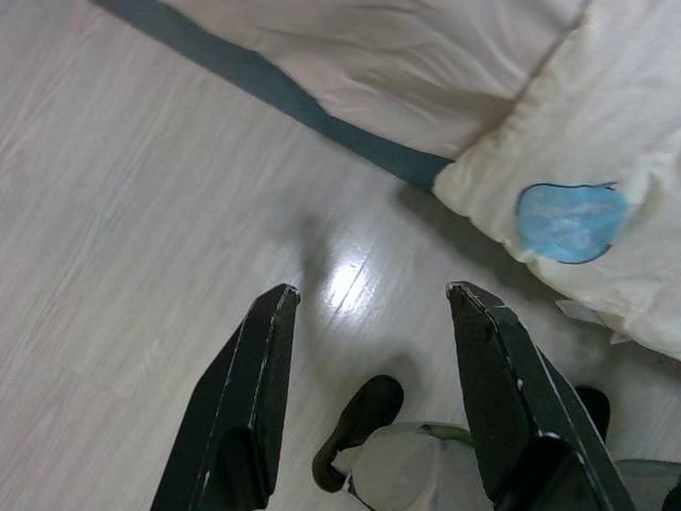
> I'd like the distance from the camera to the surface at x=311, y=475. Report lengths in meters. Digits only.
0.647
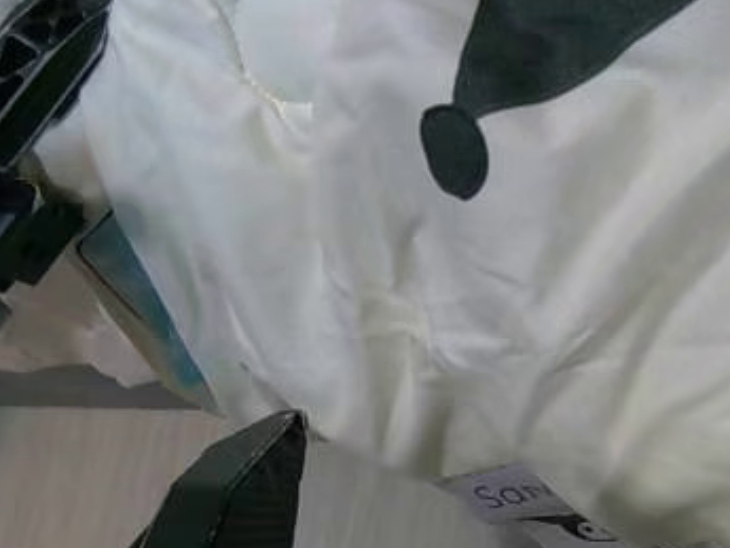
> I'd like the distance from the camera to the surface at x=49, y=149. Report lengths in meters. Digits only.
0.289
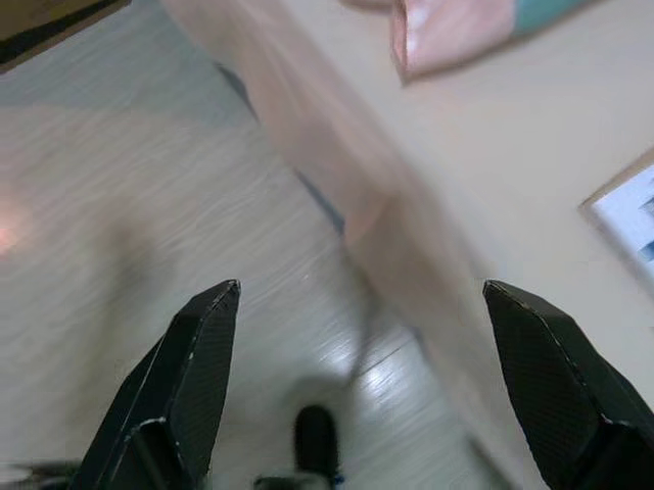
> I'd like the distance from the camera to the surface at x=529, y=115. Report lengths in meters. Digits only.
0.237
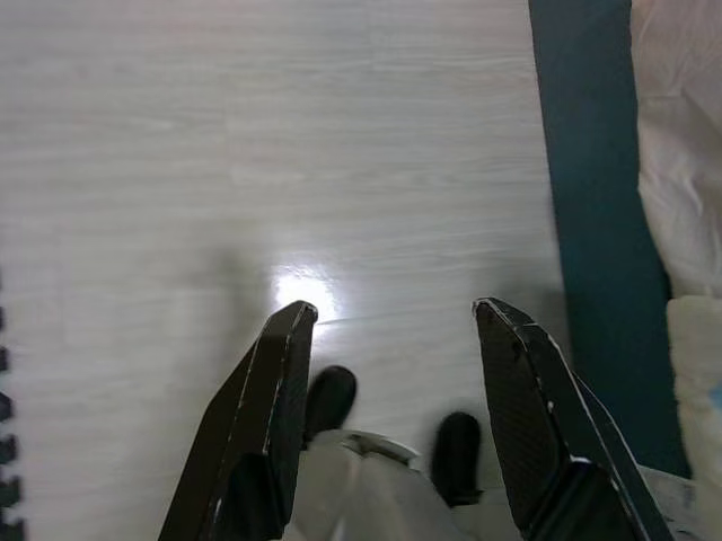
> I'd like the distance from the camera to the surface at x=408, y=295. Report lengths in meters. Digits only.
0.673
